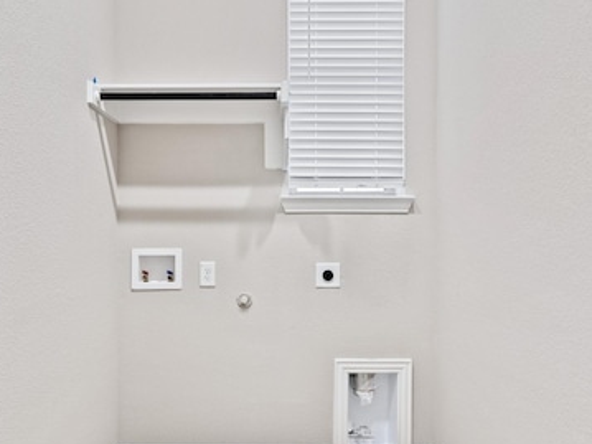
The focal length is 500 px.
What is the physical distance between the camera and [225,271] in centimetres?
221

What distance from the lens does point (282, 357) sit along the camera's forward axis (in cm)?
222

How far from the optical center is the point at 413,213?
2.28 meters

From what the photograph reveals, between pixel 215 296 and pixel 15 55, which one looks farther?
pixel 215 296

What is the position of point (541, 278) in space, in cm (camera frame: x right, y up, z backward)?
(67, -16, -140)

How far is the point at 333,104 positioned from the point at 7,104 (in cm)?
134

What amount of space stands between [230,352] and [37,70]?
137 centimetres

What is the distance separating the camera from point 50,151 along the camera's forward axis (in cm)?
150

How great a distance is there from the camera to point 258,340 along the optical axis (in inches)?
87.3

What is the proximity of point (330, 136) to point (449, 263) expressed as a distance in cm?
74

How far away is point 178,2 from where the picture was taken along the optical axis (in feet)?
7.33

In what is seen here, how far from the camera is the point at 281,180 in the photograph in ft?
7.35

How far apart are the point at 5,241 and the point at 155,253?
96 cm

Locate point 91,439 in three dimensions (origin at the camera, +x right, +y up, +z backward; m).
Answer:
(-0.79, -0.84, -1.85)

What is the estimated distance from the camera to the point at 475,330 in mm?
1849

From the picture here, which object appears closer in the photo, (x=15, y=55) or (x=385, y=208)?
(x=15, y=55)

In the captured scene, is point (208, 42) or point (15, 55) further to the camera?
point (208, 42)

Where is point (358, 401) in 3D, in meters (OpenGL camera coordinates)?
(0.29, -0.84, -2.32)

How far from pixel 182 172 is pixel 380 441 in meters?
1.54

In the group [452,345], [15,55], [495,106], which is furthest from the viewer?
[452,345]

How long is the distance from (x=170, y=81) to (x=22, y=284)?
1220 millimetres

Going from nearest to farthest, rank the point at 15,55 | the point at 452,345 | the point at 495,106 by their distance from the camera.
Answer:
the point at 15,55 → the point at 495,106 → the point at 452,345

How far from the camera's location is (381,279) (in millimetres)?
2257
